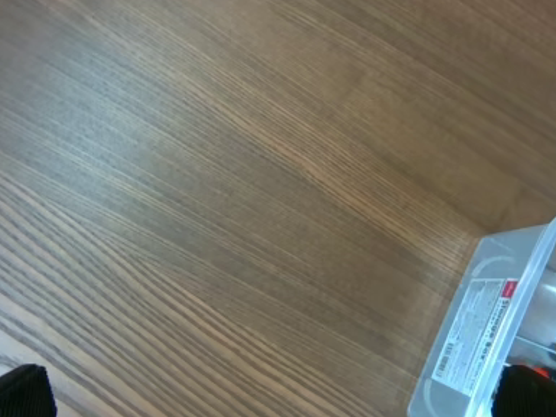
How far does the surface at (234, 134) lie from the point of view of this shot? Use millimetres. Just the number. 360
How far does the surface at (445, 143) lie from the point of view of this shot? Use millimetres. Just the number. 385
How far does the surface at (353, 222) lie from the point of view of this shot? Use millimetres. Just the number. 366
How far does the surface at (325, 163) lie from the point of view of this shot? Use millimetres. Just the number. 368
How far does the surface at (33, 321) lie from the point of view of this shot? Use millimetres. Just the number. 325
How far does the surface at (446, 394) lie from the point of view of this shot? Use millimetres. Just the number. 309
